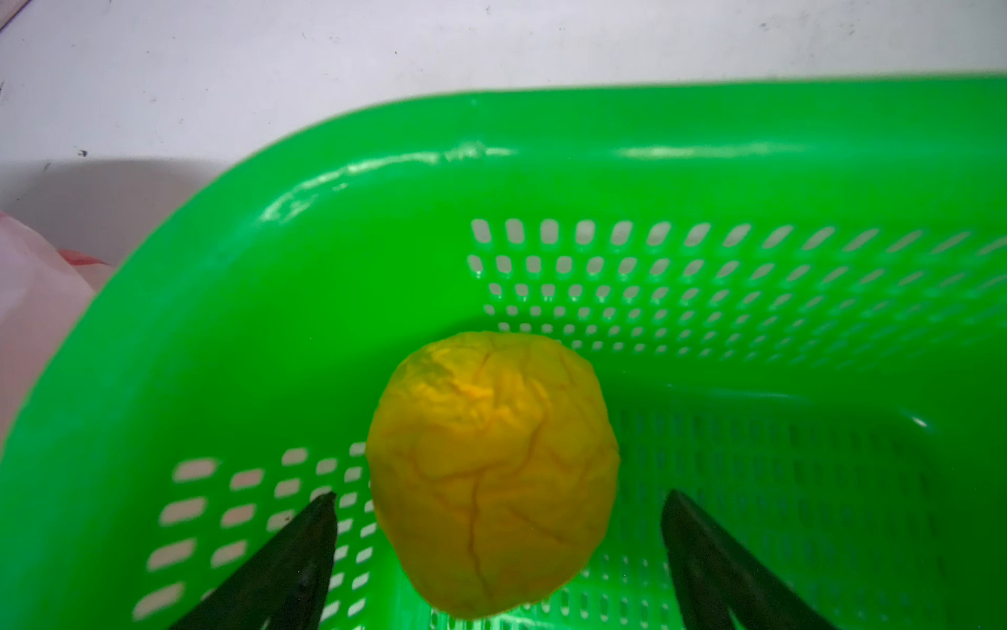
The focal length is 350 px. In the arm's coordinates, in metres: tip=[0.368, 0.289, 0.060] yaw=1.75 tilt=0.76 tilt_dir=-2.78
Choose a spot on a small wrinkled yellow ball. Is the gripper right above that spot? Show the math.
Small wrinkled yellow ball: pixel (493, 469)
Spot straight below the gripper: (498, 511)
Offset right in the picture ≈ 0.003 m
Offset up in the picture ≈ 0.013 m
Picture right, in the arm's axes = (cos(yaw), sin(yaw)) = (cos(1.75), sin(1.75)) = (-0.178, 0.984)
Picture up, in the arm's axes = (-sin(yaw), cos(yaw)) = (-0.984, -0.178)
Move = offset right × picture right + offset up × picture up = 0.003 × (-0.178, 0.984) + 0.013 × (-0.984, -0.178) = (-0.013, 0.001) m
Goal = tip + move = (0.368, 0.289) + (-0.013, 0.001) = (0.355, 0.290) m
Length of the move = √((-0.013)² + 0.001²) = 0.013 m
Lined up (within 0.02 m)? 0.013 < 0.02, so yes
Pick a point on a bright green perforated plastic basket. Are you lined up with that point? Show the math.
Bright green perforated plastic basket: pixel (544, 137)
Spot straight below the gripper: (498, 511)
Offset right in the picture ≈ 0.017 m
Offset up in the picture ≈ 0.066 m
Picture right, in the arm's axes = (cos(yaw), sin(yaw)) = (cos(1.75), sin(1.75)) = (-0.178, 0.984)
Picture up, in the arm's axes = (-sin(yaw), cos(yaw)) = (-0.984, -0.178)
Move = offset right × picture right + offset up × picture up = 0.017 × (-0.178, 0.984) + 0.066 × (-0.984, -0.178) = (-0.068, 0.005) m
Goal = tip + move = (0.368, 0.289) + (-0.068, 0.005) = (0.300, 0.294) m
Length of the move = √((-0.068)² + 0.005²) = 0.068 m
Lined up (within 0.02 m)? 0.068 ≥ 0.02, so no
